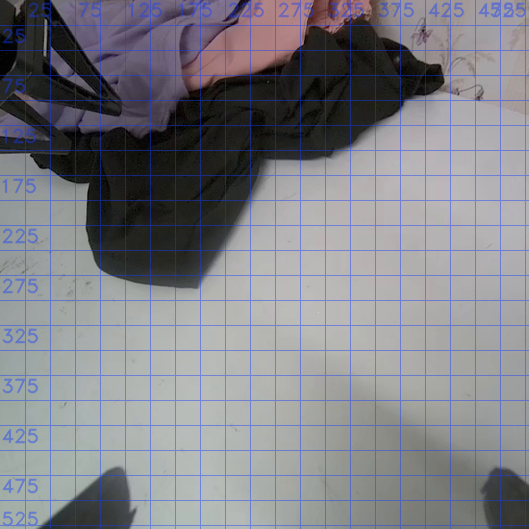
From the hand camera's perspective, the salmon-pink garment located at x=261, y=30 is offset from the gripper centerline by 13.3 cm up.
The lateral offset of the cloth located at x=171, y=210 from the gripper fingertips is 11.3 cm left.
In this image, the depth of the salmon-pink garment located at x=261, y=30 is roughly 38.3 cm.
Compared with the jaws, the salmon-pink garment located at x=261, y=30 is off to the left.
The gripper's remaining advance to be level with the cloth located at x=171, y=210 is 25.6 cm.
